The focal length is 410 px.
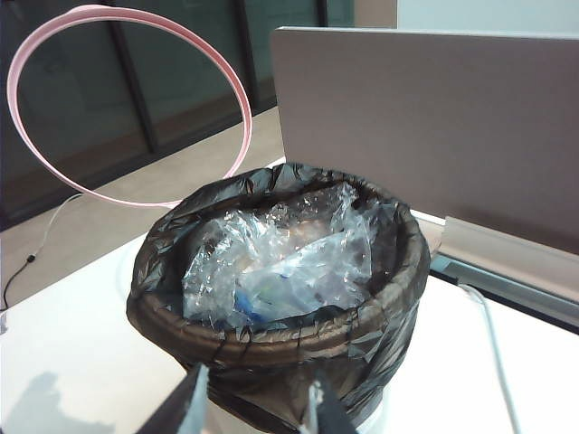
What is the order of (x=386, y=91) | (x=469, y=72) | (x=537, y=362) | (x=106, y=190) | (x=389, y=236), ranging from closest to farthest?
(x=389, y=236)
(x=537, y=362)
(x=469, y=72)
(x=386, y=91)
(x=106, y=190)

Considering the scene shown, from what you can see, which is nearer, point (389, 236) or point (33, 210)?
point (389, 236)

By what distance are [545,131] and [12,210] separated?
9.480ft

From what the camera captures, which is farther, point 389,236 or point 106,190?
point 106,190

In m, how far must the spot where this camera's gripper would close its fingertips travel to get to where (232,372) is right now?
0.193

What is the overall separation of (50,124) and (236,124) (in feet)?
4.792

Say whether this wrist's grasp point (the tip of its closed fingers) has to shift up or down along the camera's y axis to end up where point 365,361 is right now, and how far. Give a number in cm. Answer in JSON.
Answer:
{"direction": "down", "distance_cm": 6.2}

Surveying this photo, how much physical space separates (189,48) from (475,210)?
2.925 metres

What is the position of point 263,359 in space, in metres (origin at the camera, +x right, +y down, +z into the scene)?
(-0.019, 0.090, 0.258)

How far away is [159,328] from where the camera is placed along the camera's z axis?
28.6cm

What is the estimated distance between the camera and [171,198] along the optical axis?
102.44 inches

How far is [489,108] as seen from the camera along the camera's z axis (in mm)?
600

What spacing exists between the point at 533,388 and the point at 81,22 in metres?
0.675

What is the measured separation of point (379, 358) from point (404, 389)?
25.6cm

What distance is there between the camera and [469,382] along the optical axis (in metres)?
0.507

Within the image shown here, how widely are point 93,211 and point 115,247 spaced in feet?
1.670

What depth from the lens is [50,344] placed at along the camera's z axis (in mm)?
639

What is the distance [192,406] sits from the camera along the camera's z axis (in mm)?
83

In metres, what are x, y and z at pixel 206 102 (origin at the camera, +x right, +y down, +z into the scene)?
(-0.717, -0.922, 3.357)

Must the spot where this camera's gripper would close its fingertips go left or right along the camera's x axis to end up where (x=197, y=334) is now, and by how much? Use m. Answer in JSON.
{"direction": "left", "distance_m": 0.055}

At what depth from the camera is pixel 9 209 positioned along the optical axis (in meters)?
2.548

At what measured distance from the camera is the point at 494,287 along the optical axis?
2.093ft

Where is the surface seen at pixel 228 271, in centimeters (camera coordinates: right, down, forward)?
(-5.1, 4.3, 31.8)

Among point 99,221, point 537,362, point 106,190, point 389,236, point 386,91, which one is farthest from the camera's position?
point 106,190

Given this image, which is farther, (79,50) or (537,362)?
(79,50)

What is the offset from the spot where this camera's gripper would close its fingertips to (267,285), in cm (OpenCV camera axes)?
(-1.2, 1.5, 21.4)

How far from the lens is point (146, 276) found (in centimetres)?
32.4
